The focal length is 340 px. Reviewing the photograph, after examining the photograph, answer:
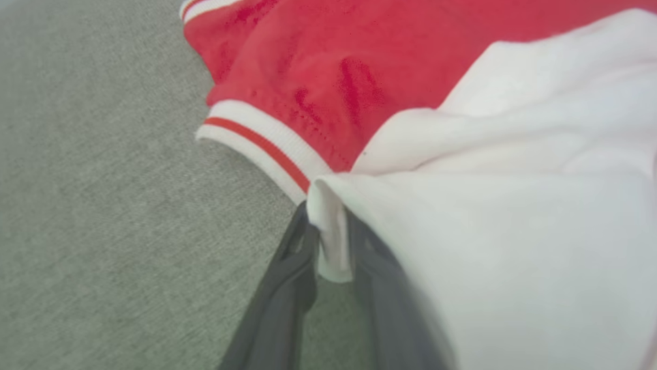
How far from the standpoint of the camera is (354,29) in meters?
0.134

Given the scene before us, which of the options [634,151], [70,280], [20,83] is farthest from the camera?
[20,83]

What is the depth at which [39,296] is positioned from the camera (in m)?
0.127

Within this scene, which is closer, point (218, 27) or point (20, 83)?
point (218, 27)

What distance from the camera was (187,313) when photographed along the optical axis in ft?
0.372

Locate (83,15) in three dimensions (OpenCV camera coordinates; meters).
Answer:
(-0.139, -0.097, 0.193)

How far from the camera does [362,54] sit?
0.410ft

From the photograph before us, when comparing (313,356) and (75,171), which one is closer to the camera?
(313,356)

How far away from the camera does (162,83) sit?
154 mm

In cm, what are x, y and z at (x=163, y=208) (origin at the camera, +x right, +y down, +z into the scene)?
(-6.2, 0.9, 13.0)

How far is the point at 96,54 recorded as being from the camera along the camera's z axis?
0.571 feet

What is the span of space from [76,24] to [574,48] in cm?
24.5

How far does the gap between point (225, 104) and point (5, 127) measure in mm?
136

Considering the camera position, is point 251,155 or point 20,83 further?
point 20,83

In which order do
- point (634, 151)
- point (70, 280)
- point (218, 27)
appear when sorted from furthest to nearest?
1. point (218, 27)
2. point (70, 280)
3. point (634, 151)

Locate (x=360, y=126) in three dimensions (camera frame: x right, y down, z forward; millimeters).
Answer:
(12, -21, 120)

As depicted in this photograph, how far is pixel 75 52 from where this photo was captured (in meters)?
0.180

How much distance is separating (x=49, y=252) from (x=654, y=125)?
0.220 meters

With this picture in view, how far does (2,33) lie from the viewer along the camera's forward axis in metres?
0.212

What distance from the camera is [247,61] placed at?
0.124 m

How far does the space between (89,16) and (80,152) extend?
0.313 ft

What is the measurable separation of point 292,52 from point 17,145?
0.140 meters

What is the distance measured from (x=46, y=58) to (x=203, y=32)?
105 mm
